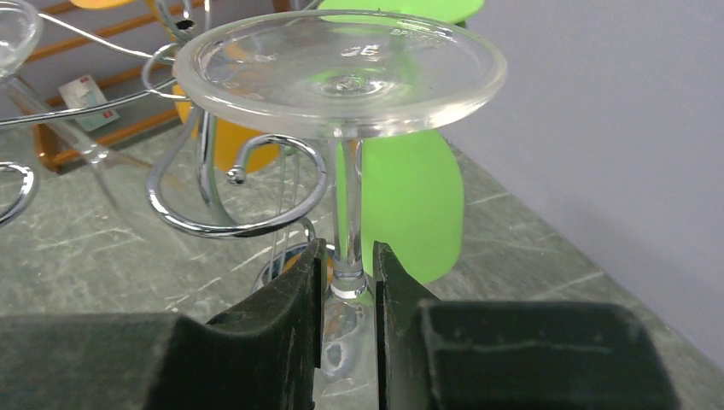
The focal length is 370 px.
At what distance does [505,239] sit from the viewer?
1.555ft

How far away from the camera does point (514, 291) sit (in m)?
0.434

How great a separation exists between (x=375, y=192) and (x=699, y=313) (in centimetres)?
37.7

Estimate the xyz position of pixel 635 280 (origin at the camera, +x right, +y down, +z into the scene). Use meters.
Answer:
(0.299, 0.086, 0.411)

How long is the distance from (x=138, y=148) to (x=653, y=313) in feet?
2.495

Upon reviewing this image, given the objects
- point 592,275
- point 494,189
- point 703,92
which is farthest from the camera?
point 494,189

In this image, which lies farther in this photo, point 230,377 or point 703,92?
point 703,92

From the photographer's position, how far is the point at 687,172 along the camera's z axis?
30.8 centimetres

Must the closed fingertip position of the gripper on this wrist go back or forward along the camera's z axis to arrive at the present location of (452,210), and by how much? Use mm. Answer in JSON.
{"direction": "forward", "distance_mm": 77}

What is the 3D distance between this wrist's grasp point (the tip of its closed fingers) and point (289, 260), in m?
0.330

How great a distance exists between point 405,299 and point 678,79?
1.050ft

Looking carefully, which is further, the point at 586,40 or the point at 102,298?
the point at 102,298

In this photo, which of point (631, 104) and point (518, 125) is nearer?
point (631, 104)

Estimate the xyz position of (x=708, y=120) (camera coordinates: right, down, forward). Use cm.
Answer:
(25.5, -6.3, 27.6)

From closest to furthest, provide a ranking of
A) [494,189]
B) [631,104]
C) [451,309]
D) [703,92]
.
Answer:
[451,309]
[703,92]
[631,104]
[494,189]

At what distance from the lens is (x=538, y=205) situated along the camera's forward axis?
48.5 centimetres

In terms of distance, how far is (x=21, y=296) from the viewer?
1.531 ft

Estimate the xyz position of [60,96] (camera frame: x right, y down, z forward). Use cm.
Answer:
(-56.2, -19.5, 66.7)

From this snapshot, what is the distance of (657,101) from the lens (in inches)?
11.77

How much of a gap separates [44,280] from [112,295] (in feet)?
0.343

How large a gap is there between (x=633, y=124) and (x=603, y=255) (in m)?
0.175

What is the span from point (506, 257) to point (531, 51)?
238 mm

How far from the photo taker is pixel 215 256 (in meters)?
0.484

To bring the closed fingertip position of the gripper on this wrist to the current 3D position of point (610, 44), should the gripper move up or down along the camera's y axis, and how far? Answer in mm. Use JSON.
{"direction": "up", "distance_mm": 152}

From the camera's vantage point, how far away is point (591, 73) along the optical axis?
33.6 cm

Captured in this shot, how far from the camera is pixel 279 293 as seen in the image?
9.2cm

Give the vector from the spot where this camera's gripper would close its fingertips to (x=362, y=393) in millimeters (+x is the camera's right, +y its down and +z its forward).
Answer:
(0, 167, 212)
